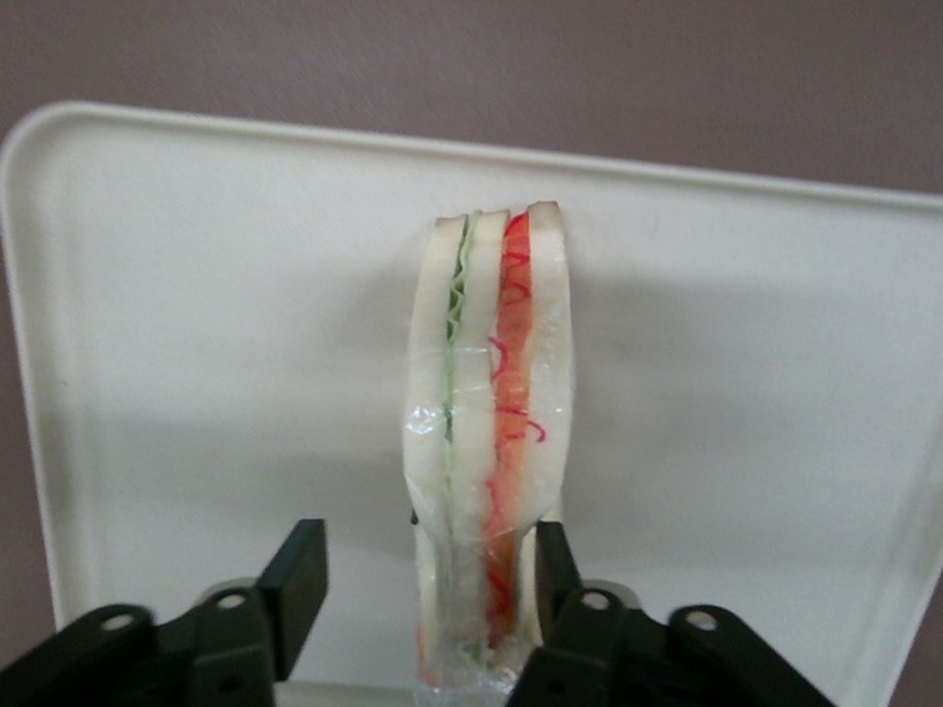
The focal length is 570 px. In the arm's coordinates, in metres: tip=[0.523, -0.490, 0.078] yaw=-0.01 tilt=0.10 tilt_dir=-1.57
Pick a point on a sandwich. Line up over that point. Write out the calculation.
Sandwich: at (492, 427)
Going straight down, the gripper lands at: (433, 544)
Gap right in the image ≈ 0.017 m
Gap up in the image ≈ 0.035 m
Image right, in the arm's axes = (cos(yaw), sin(yaw)) = (cos(-0.01), sin(-0.01)) = (1.000, -0.010)
Image up, in the arm's axes = (-sin(yaw), cos(yaw)) = (0.010, 1.000)
Move = gap right × image right + gap up × image up = 0.017 × (1.000, -0.010) + 0.035 × (0.010, 1.000) = (0.017, 0.035) m
New position = tip + move = (0.523, -0.490) + (0.017, 0.035) = (0.540, -0.455) m
Length of the move = √(0.017² + 0.035²) = 0.039 m
Already lined up (within 0.02 m)? 0.039 ≥ 0.02, so no
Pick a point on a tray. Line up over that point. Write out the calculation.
Tray: at (221, 339)
Going straight down, the gripper lands at: (433, 544)
Gap right in the image ≈ -0.085 m
Gap up in the image ≈ 0.043 m
Image right, in the arm's axes = (cos(yaw), sin(yaw)) = (cos(-0.01), sin(-0.01)) = (1.000, -0.010)
Image up, in the arm's axes = (-sin(yaw), cos(yaw)) = (0.010, 1.000)
Move = gap right × image right + gap up × image up = -0.085 × (1.000, -0.010) + 0.043 × (0.010, 1.000) = (-0.085, 0.044) m
New position = tip + move = (0.523, -0.490) + (-0.085, 0.044) = (0.438, -0.446) m
Length of the move = √((-0.085)² + 0.044²) = 0.096 m
Already lined up (within 0.02 m)? 0.096 ≥ 0.02, so no
